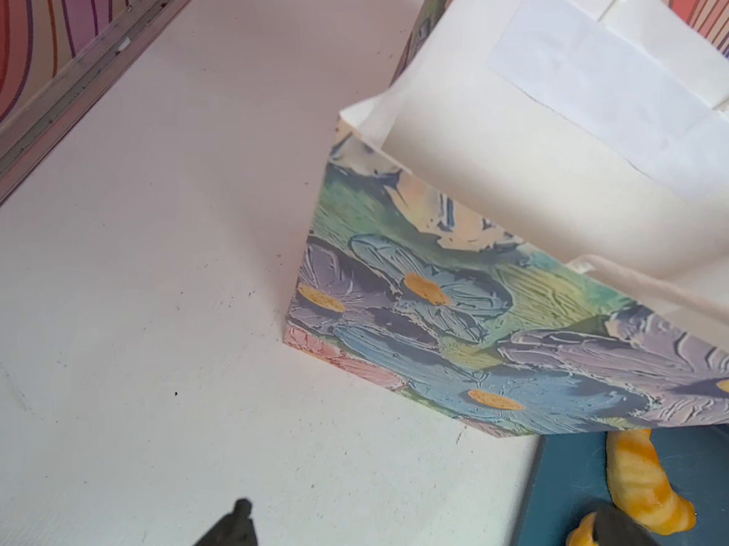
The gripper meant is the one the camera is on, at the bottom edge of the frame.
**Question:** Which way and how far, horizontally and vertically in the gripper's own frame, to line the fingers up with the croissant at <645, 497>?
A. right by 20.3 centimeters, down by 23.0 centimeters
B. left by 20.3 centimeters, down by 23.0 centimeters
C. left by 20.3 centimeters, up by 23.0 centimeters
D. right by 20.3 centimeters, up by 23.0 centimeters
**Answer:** A

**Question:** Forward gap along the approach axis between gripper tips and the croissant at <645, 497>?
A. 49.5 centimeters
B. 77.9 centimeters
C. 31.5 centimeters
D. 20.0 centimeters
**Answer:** D

